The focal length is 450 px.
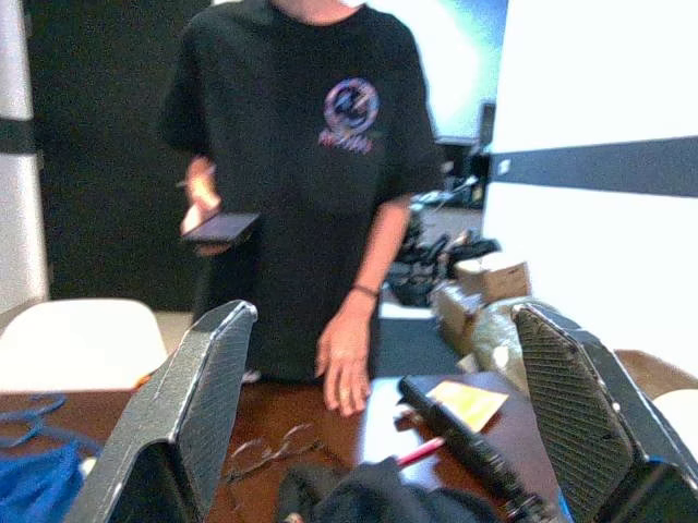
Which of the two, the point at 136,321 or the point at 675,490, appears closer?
the point at 675,490

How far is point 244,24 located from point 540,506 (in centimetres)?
79.5

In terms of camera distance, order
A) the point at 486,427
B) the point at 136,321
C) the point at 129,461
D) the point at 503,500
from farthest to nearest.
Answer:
the point at 136,321, the point at 486,427, the point at 503,500, the point at 129,461

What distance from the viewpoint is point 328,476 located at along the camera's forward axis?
0.519 meters

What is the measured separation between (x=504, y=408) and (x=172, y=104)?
0.790 meters

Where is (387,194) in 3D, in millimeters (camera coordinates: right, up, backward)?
(67, 126, -852)

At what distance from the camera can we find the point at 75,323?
0.870 m

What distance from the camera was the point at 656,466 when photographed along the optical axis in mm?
66

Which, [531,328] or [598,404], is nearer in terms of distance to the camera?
[598,404]

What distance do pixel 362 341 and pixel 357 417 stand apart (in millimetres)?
134

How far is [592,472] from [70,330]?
3.231 ft

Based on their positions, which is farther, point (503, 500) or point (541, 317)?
point (503, 500)

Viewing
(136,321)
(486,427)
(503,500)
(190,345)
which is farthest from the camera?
(136,321)

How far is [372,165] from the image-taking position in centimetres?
78.1

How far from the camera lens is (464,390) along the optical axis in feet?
2.553

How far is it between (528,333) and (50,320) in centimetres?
97.6

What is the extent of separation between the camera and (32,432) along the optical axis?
0.610 m

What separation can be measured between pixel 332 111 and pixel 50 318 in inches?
26.09

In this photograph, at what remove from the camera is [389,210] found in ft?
2.821

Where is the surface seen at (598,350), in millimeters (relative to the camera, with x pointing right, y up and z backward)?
(48, -17, -86)

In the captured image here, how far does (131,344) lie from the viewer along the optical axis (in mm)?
896

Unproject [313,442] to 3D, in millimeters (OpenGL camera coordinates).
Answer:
(-54, -253, -620)

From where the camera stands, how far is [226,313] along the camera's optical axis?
102 millimetres
